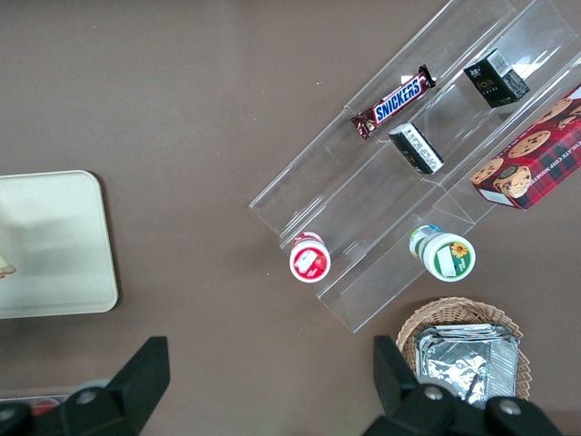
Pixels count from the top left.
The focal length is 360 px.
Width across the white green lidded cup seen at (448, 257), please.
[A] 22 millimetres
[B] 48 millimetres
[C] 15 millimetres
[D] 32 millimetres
B
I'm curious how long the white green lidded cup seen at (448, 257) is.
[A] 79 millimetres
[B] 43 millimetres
A
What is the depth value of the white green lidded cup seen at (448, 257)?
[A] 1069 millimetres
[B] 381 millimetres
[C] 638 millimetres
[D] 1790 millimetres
B
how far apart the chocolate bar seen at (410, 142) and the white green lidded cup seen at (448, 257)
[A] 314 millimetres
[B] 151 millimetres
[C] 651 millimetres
B
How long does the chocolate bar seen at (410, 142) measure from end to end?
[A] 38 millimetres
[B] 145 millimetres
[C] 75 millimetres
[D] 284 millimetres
C
